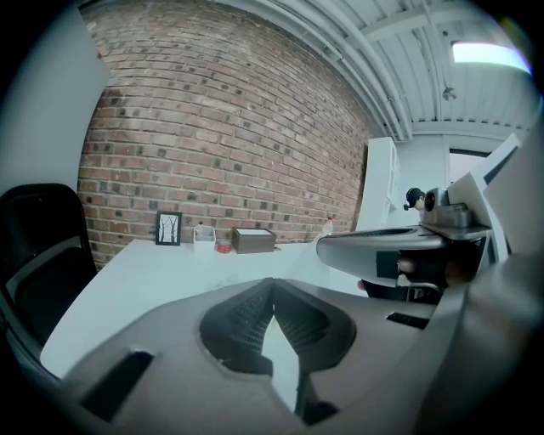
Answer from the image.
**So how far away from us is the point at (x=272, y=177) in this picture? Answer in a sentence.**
The point at (x=272, y=177) is at a depth of 718 mm.

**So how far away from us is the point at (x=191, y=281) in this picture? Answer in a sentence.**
The point at (x=191, y=281) is at a depth of 325 mm.

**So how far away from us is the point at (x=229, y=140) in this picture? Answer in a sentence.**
The point at (x=229, y=140) is at a depth of 563 mm.

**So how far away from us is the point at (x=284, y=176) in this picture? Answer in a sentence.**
The point at (x=284, y=176) is at a depth of 755 mm.

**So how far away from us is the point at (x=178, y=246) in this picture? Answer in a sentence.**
The point at (x=178, y=246) is at a depth of 495 mm.

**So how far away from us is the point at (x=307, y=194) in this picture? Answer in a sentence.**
The point at (x=307, y=194) is at a depth of 874 mm.

